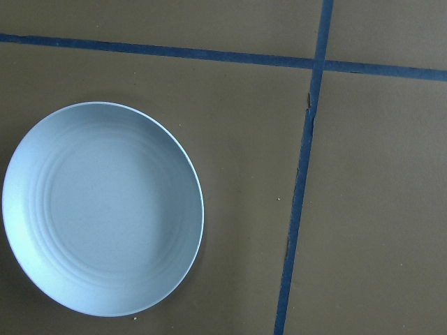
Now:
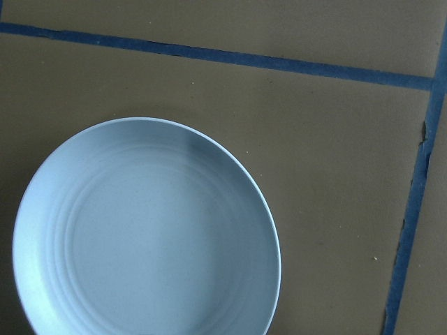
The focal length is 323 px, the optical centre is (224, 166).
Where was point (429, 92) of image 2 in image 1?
[311, 70]
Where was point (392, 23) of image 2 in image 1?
[281, 18]
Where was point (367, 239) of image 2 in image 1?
[272, 184]
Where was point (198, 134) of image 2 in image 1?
[137, 112]
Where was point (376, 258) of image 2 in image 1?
[279, 198]
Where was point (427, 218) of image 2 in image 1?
[315, 165]
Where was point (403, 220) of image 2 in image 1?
[297, 168]
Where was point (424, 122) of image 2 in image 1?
[308, 93]
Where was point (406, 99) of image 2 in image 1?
[294, 76]
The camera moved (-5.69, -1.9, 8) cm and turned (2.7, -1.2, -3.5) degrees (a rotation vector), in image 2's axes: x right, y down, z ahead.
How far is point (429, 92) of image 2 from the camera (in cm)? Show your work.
Same point in image 1: (311, 70)
Lens distortion: small
Without the rotation = (311, 70) rotated by (-2.7, 1.2, 3.5) degrees = (322, 91)
Parallax in x = 322 − 429 = -107 px
Pixels from centre = 322 − 224 = 98 px
Depth = (focal length × move right − pixels from centre × move ahead) / parallax = (323 × (-5.69) − 98 × 8) / (-107) = (-1837.87 − 784) / (-107) = -2621.87 / (-107) = 24.5 cm
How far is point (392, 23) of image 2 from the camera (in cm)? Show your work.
Same point in image 1: (281, 18)
Lens distortion: small
Without the rotation = (281, 18) rotated by (-2.7, 1.2, 3.5) degrees = (295, 39)
Parallax in x = 295 − 392 = -97 px
Pixels from centre = 295 − 224 = 71 px
Depth = (focal length × move right − pixels from centre × move ahead) / parallax = (323 × (-5.69) − 71 × 8) / (-97) = (-1837.87 − 568) / (-97) = -2405.87 / (-97) = 24.8 cm
